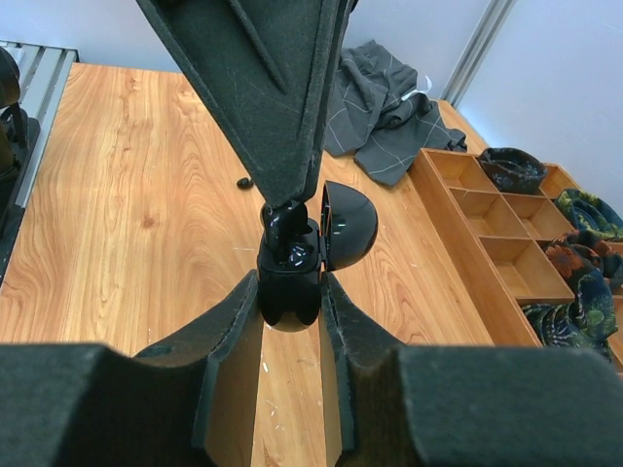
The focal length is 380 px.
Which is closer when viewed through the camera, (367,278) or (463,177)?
(367,278)

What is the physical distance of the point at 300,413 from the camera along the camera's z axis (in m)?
0.30

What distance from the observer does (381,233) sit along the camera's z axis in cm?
47.7

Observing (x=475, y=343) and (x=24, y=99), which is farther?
(x=24, y=99)

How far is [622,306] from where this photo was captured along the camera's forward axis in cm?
43.2

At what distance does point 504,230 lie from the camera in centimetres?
50.1

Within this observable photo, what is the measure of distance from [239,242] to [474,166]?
0.37 metres

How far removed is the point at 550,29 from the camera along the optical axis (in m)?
0.62

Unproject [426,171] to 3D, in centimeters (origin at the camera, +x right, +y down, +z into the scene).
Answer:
(16.6, -8.3, 53.2)

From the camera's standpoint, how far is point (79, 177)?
16.60 inches

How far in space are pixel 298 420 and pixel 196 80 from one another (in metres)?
0.27

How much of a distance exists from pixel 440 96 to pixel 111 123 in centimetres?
66.9

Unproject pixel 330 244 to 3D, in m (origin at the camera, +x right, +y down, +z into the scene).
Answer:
(0.007, 0.004, 0.113)

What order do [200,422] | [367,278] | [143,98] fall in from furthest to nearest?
[143,98]
[367,278]
[200,422]

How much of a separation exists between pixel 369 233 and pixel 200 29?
3.11 inches

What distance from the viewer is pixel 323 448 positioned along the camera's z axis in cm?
29.1

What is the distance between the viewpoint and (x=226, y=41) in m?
0.11
